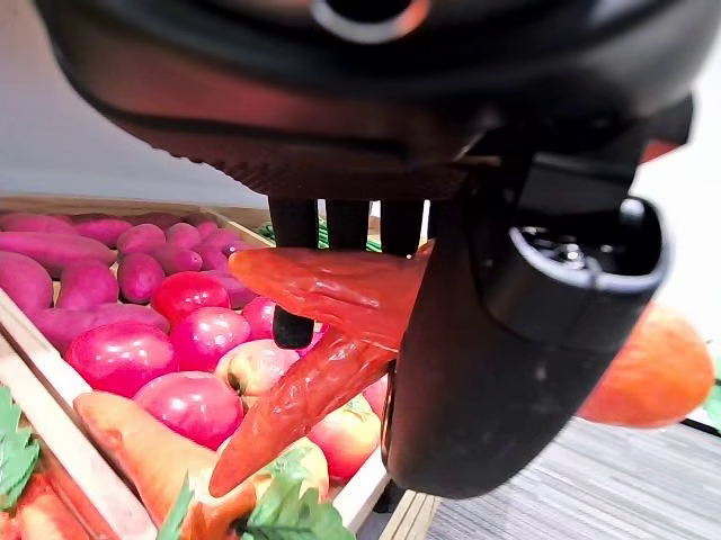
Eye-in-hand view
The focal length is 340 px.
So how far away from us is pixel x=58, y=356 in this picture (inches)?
9 in

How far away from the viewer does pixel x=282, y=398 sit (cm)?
12 cm

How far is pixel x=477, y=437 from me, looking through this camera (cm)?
7 cm

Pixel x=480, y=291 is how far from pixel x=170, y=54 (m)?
0.06 m

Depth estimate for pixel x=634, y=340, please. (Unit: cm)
9 cm

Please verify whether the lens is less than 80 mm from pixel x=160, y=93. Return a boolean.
True

